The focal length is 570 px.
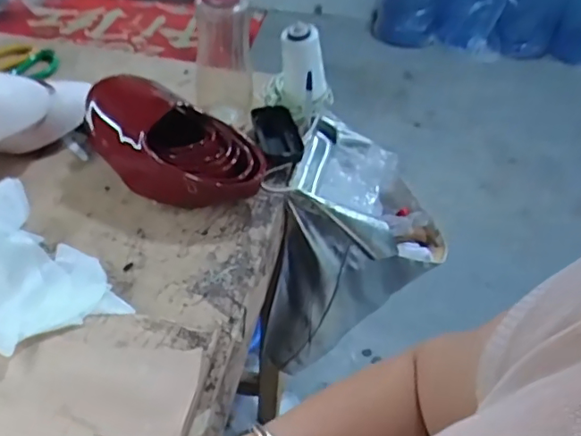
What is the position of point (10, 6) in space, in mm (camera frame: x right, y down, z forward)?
(-1238, -934, 2539)

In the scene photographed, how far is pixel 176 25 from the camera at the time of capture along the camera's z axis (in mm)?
2623

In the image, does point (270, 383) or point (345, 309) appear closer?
point (345, 309)

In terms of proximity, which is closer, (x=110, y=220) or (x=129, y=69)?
(x=110, y=220)

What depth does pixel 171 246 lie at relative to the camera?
0.597 m

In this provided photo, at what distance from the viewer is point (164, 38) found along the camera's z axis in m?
2.498

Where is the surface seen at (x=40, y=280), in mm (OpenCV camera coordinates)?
(-228, 57, 524)

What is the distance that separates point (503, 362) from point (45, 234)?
47.1 centimetres

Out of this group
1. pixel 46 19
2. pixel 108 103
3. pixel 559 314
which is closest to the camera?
pixel 559 314

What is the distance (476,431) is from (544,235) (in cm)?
135.1

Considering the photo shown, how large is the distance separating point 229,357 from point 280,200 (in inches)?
8.48

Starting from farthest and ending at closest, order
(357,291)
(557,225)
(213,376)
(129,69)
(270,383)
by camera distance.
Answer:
1. (557,225)
2. (270,383)
3. (129,69)
4. (357,291)
5. (213,376)

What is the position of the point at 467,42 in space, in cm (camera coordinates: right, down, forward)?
(65.0, -64.3, 210.3)

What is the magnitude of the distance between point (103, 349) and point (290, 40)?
451 mm

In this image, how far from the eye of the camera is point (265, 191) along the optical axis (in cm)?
66.2

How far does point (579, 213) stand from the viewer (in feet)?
5.058

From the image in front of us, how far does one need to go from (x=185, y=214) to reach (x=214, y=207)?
3.2 centimetres

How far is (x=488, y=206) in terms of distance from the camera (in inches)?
63.67

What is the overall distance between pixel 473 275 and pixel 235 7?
1.017 metres

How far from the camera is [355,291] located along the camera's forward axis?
2.536 ft

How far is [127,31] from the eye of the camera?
8.081 ft

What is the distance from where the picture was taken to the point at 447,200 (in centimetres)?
164.8

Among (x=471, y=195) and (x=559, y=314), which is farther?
(x=471, y=195)
